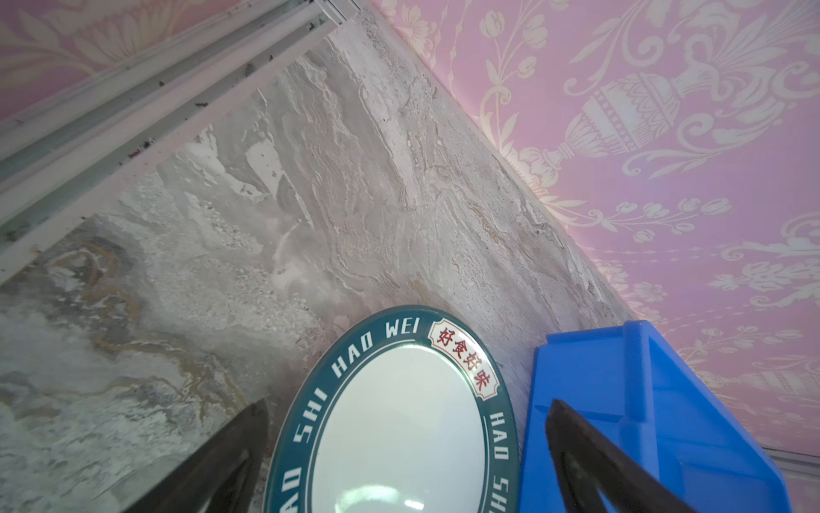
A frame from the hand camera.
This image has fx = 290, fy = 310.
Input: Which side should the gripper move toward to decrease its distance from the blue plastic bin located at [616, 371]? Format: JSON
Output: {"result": "right"}
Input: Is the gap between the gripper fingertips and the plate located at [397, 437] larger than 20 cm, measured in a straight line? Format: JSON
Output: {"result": false}
